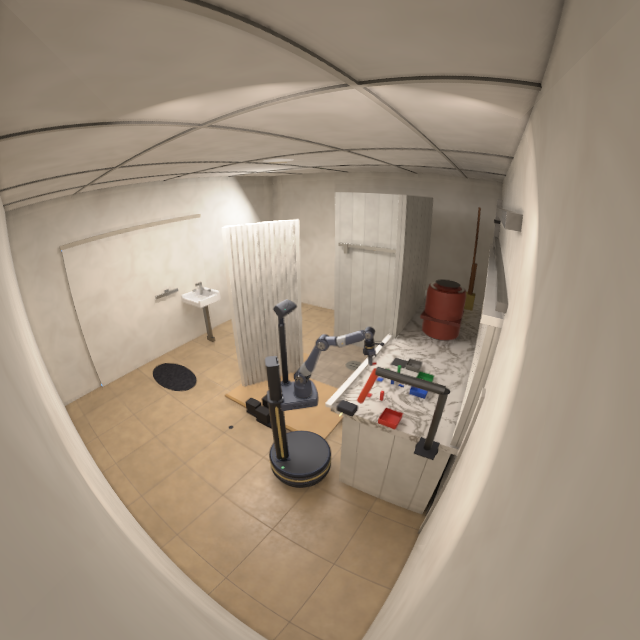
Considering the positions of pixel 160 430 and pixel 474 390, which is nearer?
pixel 474 390

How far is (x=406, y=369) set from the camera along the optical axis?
2.573 meters

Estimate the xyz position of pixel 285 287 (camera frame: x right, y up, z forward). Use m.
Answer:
(-0.427, 0.402, 3.639)

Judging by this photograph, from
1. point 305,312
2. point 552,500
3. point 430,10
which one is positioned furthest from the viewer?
point 305,312

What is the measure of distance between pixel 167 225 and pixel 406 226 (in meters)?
3.630

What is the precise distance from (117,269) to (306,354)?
3.194 meters

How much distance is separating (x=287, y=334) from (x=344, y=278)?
4.306ft

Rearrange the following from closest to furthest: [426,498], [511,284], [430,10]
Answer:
[430,10], [511,284], [426,498]

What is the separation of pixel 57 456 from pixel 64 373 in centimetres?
419.3

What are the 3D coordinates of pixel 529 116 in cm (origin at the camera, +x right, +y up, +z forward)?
(82.3, 80.0, 76.3)

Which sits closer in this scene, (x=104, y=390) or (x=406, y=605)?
(x=406, y=605)

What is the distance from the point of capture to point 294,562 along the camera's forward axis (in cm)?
176.2

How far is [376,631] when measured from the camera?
2.831 feet

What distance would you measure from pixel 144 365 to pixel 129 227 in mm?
2219

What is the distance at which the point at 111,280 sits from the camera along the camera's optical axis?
3537mm

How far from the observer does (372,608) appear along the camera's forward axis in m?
1.378

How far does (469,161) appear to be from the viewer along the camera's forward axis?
90.14 inches

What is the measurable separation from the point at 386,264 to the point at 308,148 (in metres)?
2.177

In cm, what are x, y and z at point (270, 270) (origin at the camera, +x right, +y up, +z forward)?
(-58.7, 58.7, 345.4)

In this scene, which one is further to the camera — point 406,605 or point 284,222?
point 284,222

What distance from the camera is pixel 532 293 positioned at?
664 mm

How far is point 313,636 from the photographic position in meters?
1.185

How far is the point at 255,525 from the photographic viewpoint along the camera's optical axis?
81.29 inches
